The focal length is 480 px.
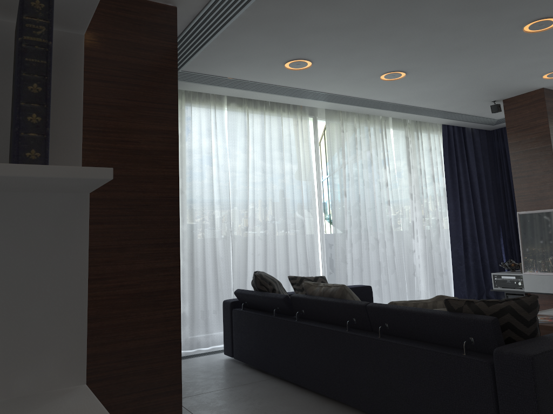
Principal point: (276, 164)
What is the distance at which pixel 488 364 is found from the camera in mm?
2022

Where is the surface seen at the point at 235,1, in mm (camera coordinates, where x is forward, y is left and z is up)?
(3123, 267, 1070)

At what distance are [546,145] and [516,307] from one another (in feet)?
12.2

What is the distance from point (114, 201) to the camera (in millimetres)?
2743

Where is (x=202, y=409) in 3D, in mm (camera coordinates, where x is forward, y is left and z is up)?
(2892, 450, -1491)

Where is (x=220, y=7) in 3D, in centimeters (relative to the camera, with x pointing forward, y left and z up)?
(318, 37, 105)

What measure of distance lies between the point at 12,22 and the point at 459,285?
6616 millimetres

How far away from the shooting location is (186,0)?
308 centimetres

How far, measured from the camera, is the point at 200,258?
4751 millimetres

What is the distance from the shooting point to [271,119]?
216 inches

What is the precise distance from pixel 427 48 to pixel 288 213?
2350 mm

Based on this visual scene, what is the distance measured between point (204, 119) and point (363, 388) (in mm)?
3177

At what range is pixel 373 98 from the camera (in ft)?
17.8

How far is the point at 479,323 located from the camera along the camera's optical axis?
7.01ft

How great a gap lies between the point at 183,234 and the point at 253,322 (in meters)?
1.33

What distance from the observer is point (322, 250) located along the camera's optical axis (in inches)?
221

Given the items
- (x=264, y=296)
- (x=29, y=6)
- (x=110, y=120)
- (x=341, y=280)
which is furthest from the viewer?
(x=341, y=280)

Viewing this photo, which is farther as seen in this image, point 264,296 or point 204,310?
point 204,310

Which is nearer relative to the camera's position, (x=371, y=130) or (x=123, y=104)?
(x=123, y=104)

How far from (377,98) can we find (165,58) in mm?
3015

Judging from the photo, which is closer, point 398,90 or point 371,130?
point 398,90

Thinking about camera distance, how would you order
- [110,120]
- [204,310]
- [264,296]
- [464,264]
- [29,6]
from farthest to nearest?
[464,264], [204,310], [264,296], [110,120], [29,6]

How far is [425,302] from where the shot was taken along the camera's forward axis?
2666 millimetres
